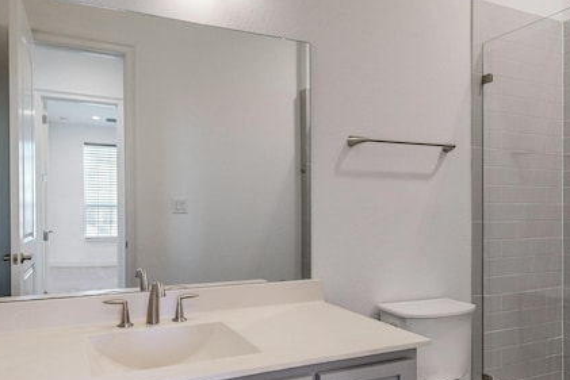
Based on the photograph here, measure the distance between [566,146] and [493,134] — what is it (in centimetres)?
46

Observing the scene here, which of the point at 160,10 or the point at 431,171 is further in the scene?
the point at 431,171

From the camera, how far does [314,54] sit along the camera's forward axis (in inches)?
72.3

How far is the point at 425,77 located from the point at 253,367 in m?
1.57

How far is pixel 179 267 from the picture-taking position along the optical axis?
5.25ft

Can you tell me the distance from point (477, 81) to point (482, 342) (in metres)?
1.29

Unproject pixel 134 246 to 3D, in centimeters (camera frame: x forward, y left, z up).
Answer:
(156, 52, -20)

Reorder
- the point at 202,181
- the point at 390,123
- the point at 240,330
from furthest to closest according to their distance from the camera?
the point at 390,123
the point at 202,181
the point at 240,330

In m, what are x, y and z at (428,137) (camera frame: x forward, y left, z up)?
(2.10, -0.66, 0.24)

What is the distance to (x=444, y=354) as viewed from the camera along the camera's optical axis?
1.82 meters

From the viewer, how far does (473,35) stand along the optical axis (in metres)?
2.23

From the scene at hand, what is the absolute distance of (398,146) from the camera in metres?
2.01

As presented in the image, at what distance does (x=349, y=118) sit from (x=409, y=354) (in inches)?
38.9

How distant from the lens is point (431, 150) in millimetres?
2101

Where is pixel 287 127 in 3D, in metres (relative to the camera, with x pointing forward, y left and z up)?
(1.80, -0.01, 0.24)

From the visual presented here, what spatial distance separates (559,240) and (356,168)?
4.31ft

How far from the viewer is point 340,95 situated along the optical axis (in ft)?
6.18

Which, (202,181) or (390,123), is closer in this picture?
(202,181)

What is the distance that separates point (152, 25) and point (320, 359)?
1.22 m

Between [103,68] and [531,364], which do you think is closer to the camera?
[103,68]

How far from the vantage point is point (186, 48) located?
64.4 inches

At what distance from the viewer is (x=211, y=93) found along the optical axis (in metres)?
1.70

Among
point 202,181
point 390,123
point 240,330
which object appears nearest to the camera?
point 240,330
